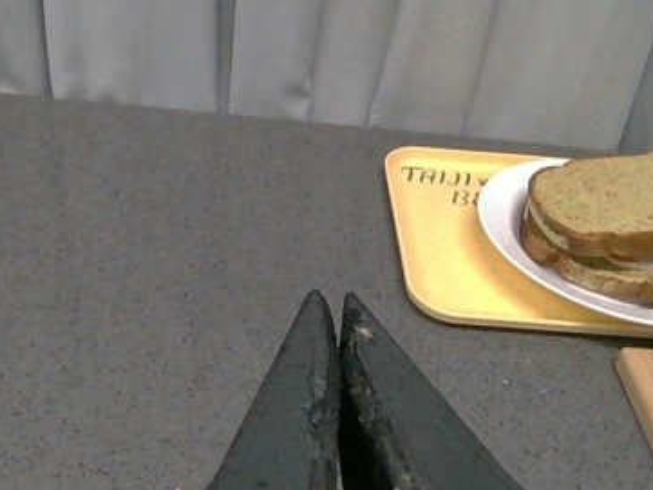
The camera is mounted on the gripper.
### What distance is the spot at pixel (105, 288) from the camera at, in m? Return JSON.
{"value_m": 0.506}

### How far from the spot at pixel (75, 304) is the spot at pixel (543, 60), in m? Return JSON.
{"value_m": 0.484}

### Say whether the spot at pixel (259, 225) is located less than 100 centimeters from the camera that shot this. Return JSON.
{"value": true}

